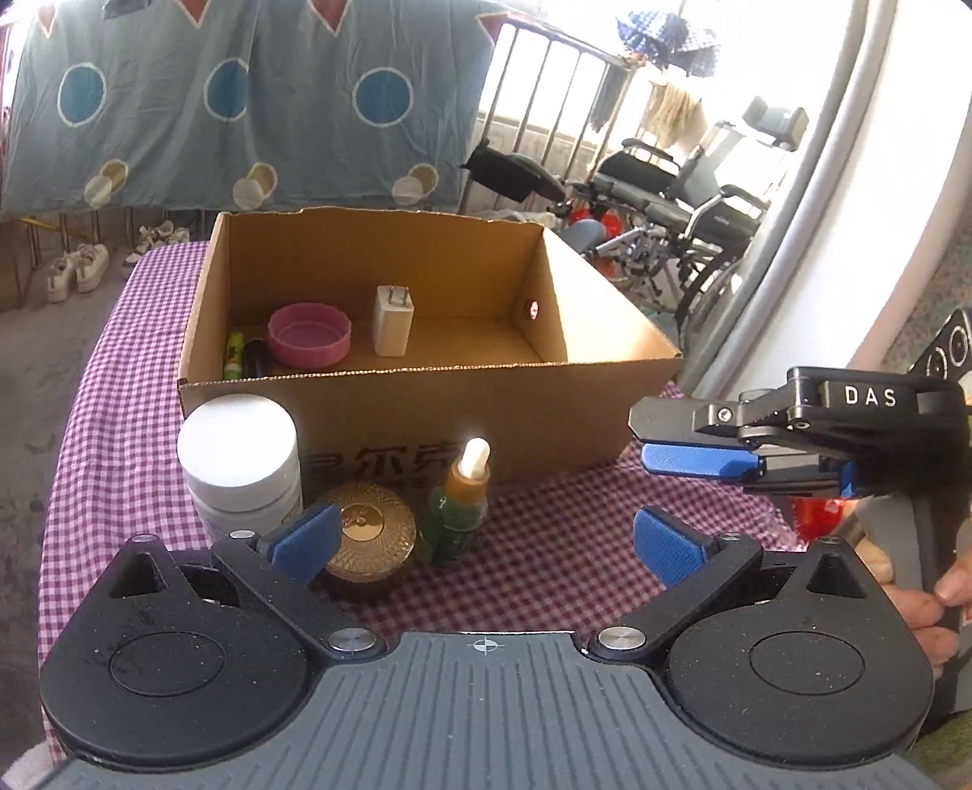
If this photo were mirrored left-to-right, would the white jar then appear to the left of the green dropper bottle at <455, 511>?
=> no
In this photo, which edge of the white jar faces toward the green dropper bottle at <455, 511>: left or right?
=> right
